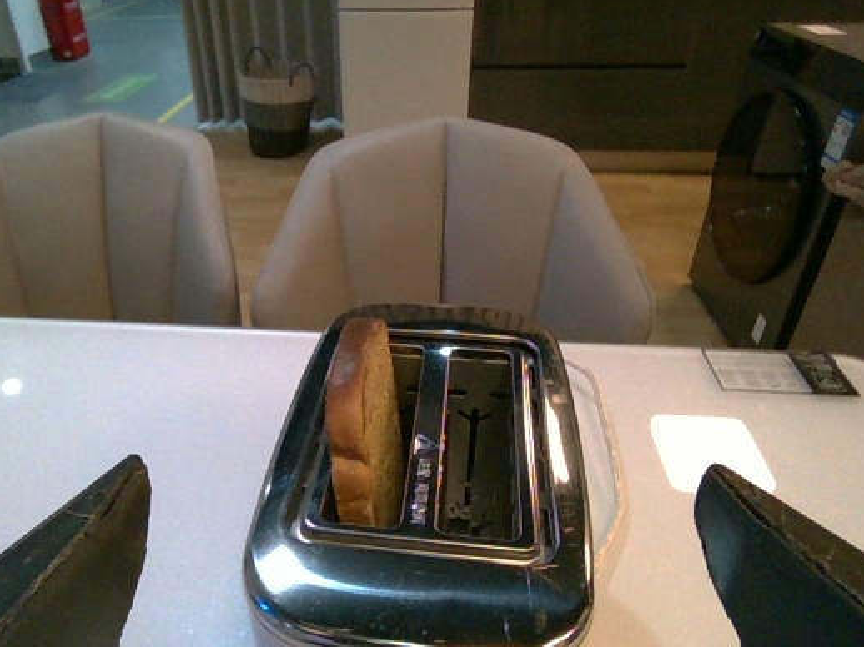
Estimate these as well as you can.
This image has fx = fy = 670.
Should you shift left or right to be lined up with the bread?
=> left
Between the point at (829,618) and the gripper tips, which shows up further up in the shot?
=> the gripper tips
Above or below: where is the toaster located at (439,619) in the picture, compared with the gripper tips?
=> below
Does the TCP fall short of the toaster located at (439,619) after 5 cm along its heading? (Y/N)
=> Y
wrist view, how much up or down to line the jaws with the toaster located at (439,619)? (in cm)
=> down: 15.5 cm
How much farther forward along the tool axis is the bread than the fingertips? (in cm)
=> 18.4 cm
